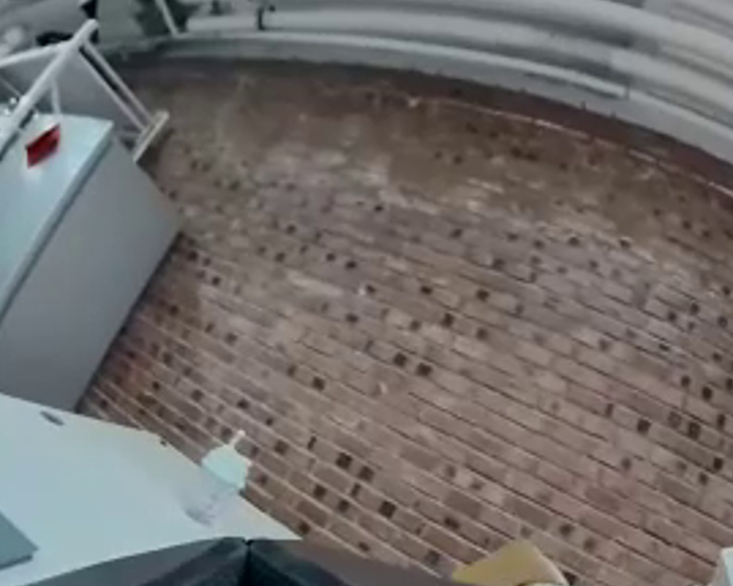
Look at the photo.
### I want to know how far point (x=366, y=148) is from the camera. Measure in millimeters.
1702 mm

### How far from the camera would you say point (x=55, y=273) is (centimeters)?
106.4 cm

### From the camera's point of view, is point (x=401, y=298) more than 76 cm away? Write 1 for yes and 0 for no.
1

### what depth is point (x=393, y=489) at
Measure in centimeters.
116.9 cm

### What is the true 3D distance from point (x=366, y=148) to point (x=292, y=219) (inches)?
17.0 in

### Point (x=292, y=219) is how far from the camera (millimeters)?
1601 mm

